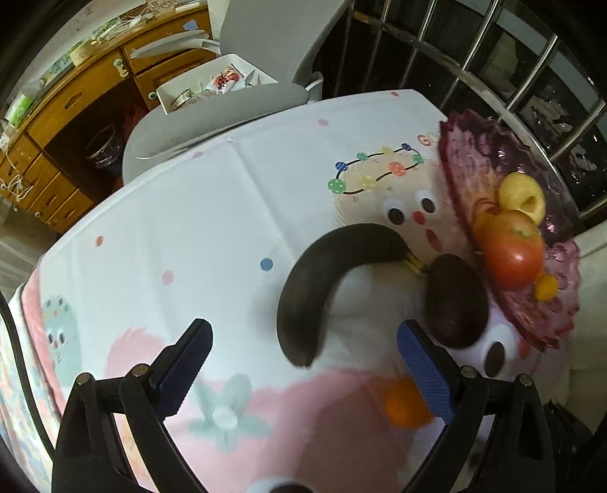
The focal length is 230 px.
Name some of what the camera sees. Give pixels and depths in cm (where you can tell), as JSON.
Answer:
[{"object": "red apple", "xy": [512, 258]}, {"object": "grey chair", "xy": [213, 118], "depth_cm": 21.4}, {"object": "blackened banana", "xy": [315, 288], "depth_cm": 15.8}, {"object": "loose orange", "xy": [406, 406], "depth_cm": 14.1}, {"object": "pink glass fruit plate", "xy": [474, 152]}, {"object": "dark round fruit", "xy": [455, 303], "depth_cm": 13.8}]

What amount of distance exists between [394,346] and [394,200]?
0.451 ft

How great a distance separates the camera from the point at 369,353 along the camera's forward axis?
0.559 ft

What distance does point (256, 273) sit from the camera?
7.32 inches

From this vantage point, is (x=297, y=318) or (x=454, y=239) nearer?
(x=297, y=318)

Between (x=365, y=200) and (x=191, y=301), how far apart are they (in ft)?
0.590

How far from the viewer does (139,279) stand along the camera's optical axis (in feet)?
0.584

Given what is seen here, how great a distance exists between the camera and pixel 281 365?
0.166m

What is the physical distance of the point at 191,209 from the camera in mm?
200

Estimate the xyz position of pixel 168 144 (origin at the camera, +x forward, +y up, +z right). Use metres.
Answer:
(0.201, 0.122, -0.144)

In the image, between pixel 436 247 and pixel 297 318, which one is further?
pixel 436 247

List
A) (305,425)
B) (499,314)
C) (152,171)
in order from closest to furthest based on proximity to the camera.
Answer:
(305,425)
(499,314)
(152,171)

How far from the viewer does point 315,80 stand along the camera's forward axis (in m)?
0.341

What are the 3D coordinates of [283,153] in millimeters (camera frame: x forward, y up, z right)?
(223, 107, -19)

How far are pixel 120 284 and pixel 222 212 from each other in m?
0.126

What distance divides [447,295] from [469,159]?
0.180m

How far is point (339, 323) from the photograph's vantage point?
0.580ft

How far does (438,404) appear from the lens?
0.061 metres
